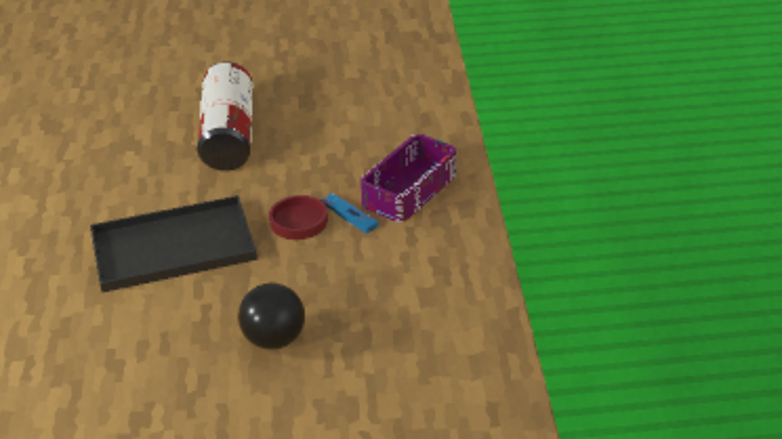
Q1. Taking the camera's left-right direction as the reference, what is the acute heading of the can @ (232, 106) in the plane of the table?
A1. Approx. 86°

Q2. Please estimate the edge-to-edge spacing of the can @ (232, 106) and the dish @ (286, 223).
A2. Approx. 7 centimetres

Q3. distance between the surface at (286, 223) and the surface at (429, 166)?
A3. Approx. 16 centimetres

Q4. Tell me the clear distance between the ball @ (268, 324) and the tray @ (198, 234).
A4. Approx. 8 centimetres

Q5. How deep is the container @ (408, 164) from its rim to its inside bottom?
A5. Approx. 3 centimetres

